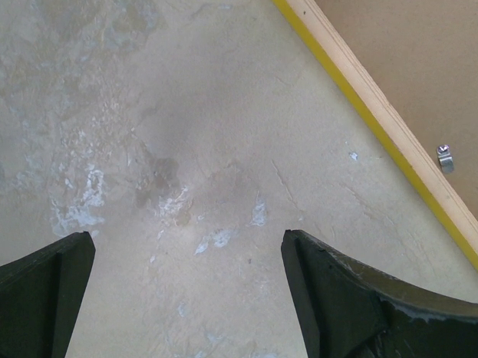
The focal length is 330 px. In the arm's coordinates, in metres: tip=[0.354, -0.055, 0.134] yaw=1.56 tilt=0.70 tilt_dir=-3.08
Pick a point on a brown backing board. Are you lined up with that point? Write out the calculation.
Brown backing board: pixel (436, 45)
Spot straight below the gripper: (204, 194)
Error right in the image ~ 0.171 m
Error up in the image ~ 0.114 m
Image right, in the arm's axes = (cos(yaw), sin(yaw)) = (cos(1.56), sin(1.56)) = (0.011, 1.000)
Image up, in the arm's axes = (-sin(yaw), cos(yaw)) = (-1.000, 0.011)
Move = error right * image right + error up * image up = 0.171 * (0.011, 1.000) + 0.114 * (-1.000, 0.011) = (-0.112, 0.172) m
New position = tip + move = (0.354, -0.055) + (-0.112, 0.172) = (0.242, 0.117) m
Distance to move = sqrt((-0.112)**2 + 0.172**2) = 0.205 m
Lined up (within 0.02 m)? 0.205 >= 0.02, so no
